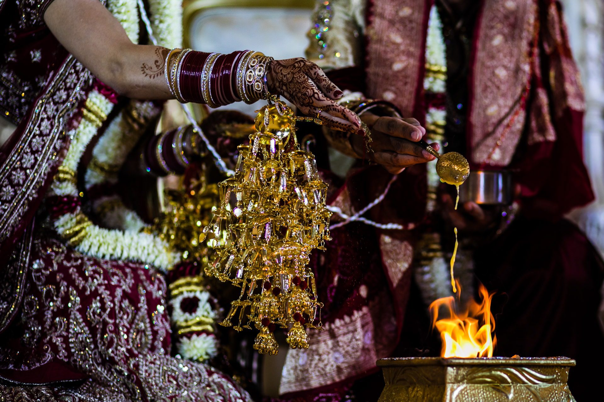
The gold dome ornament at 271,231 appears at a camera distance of 1.14 m.
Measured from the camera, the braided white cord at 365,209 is 1.44 m away.
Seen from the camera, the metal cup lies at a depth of 1.46 m.
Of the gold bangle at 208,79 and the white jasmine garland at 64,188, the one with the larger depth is the white jasmine garland.
